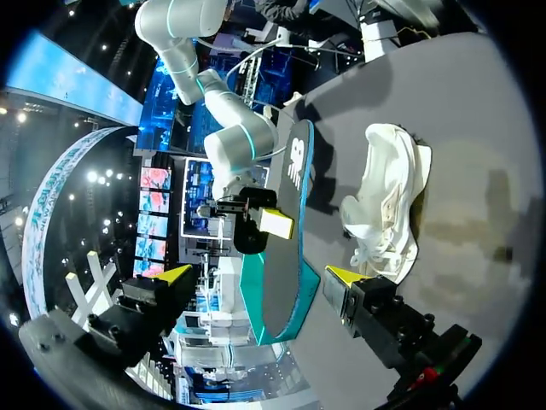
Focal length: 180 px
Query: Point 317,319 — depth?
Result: 43.7 centimeters
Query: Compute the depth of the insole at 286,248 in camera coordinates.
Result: 19.3 centimeters
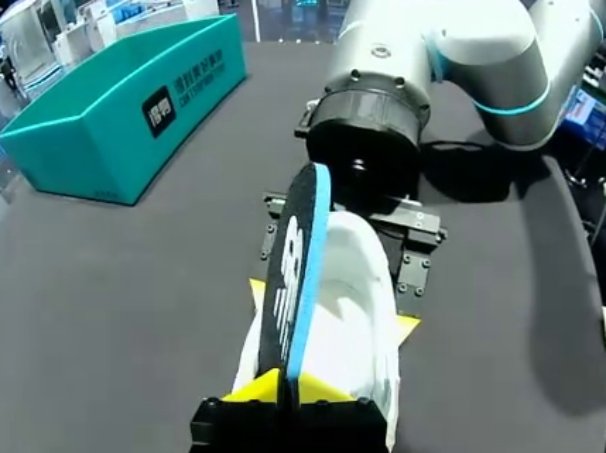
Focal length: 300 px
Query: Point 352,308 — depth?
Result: 17.2 centimeters
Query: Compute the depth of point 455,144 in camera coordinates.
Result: 39.2 centimeters
